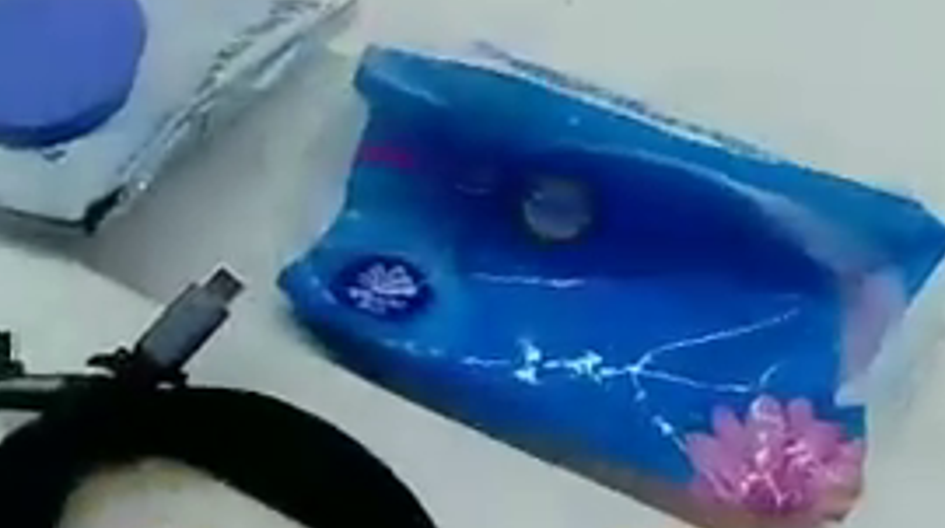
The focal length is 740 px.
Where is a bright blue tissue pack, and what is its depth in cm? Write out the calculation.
Location: (638, 295)
Edge pixels: (554, 458), (678, 124)
Size in pixels = √((678 - 554)² + (458 - 124)²) = 356 px
True size ≈ 7.4 cm
Depth = focal length · true size / size in pixels = 740 · 7.4 / 356 = 15.4 cm
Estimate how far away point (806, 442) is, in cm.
12.6
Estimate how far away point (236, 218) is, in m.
0.186
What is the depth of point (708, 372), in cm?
13.9
